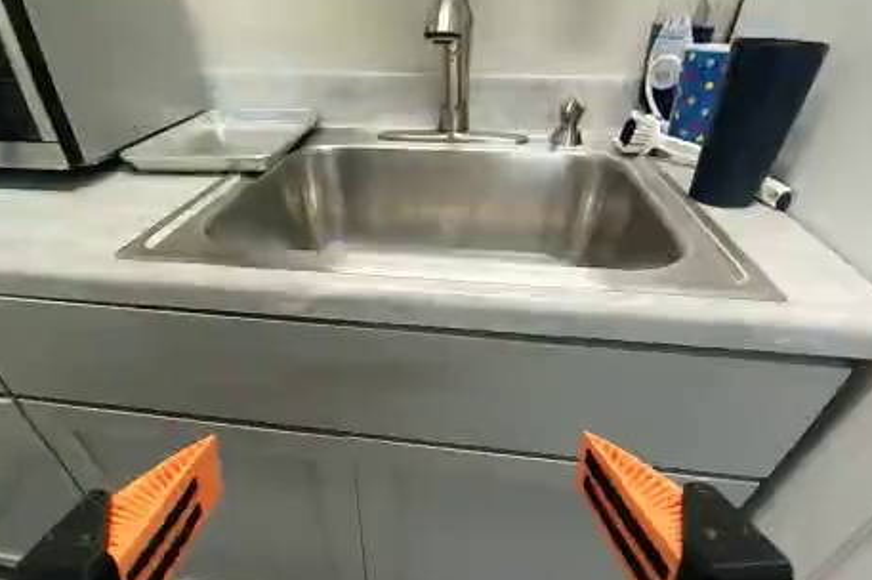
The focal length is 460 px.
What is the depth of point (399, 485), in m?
0.595
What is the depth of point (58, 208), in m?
0.570
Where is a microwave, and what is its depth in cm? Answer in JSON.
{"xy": [20, 12], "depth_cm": 49.7}
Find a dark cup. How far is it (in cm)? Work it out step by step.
Location: (769, 77)
Edges: (718, 107), (788, 131)
Size in pixels = √((788 − 718)² + (131 − 107)²) = 74 px
True size ≈ 7.5 cm
Distance = focal length × true size ÷ size in pixels = 460 × 7.5 ÷ 74 = 46.6 cm
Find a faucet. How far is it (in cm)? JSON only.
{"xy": [451, 20], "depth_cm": 52.8}
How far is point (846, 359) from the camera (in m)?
0.378
